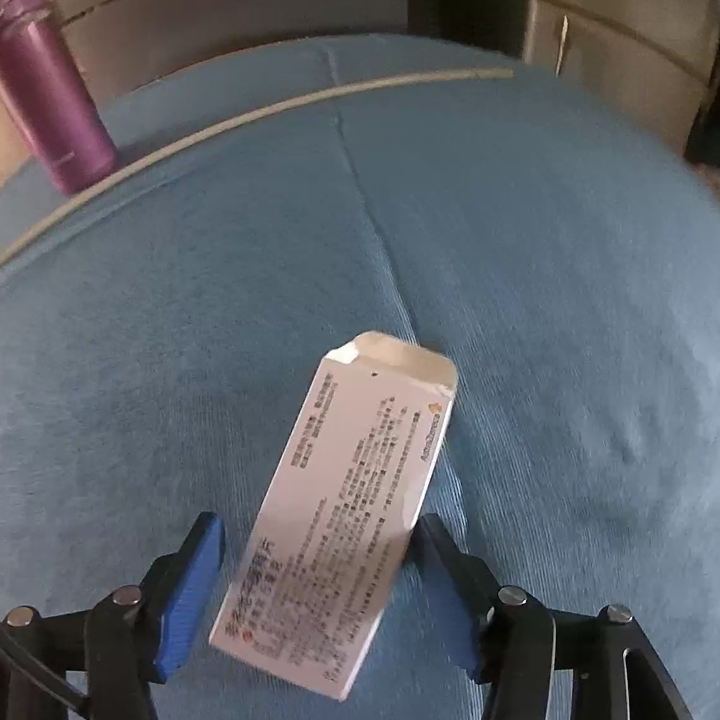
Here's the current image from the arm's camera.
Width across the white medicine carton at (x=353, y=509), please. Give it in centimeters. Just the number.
4.4
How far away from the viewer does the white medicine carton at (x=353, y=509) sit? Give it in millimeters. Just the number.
110
